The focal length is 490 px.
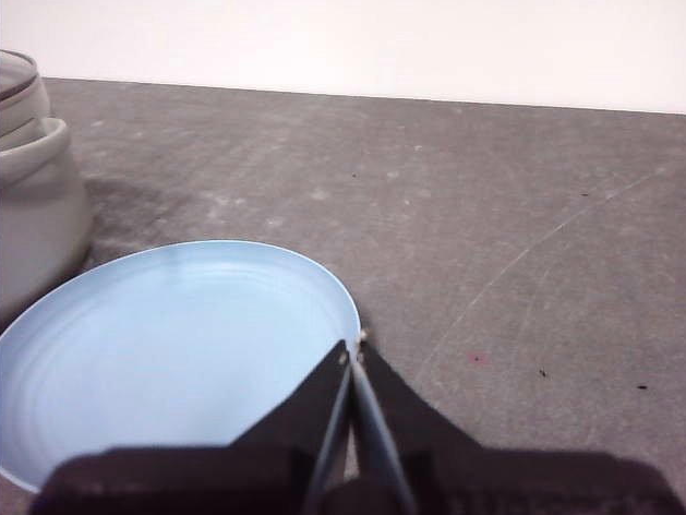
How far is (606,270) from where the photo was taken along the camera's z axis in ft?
1.184

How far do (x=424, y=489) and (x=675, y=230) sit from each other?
43.7 cm

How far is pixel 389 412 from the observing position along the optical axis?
0.292 ft

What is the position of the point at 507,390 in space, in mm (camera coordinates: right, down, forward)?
(91, 74, 272)

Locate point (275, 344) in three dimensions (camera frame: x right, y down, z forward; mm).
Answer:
(-41, 53, 302)

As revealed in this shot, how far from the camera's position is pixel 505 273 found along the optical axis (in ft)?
1.185

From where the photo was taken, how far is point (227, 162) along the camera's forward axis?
54.1 centimetres

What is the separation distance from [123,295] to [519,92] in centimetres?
59.7

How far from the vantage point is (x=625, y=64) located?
2.113ft

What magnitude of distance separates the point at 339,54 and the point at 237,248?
48.2cm

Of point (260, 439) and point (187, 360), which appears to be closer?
point (260, 439)

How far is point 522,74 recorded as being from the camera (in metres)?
0.683

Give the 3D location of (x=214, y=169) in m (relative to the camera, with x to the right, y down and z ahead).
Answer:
(-0.136, -0.093, 0.524)

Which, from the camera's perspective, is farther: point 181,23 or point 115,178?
point 181,23

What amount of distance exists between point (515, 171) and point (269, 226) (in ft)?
0.867

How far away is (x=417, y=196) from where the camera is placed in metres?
0.466

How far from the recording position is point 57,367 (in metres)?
0.287

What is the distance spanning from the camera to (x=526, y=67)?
0.677m

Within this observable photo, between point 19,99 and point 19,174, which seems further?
point 19,99

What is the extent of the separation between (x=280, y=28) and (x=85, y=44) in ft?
1.120

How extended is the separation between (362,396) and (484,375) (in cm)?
19.8

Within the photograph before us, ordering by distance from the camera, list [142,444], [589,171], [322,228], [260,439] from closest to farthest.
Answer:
[260,439] → [142,444] → [322,228] → [589,171]

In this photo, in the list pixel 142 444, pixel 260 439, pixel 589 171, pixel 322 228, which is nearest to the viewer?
pixel 260 439
